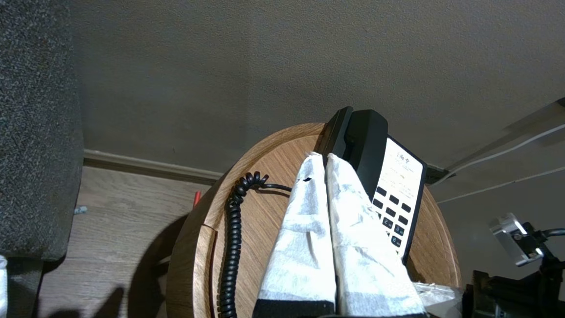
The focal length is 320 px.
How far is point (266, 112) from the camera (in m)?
0.60
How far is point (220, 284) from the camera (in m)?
0.31
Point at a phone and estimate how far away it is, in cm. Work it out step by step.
Location: (390, 169)
Endpoints: (336, 113), (417, 217)
Apparent size = √((417 − 336)² + (217 − 113)²) = 132 px
True size ≈ 16.9 cm
Depth = focal length × true size / apparent size = 320 × 16.9 / 132 = 41.0 cm
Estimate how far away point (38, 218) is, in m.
0.35
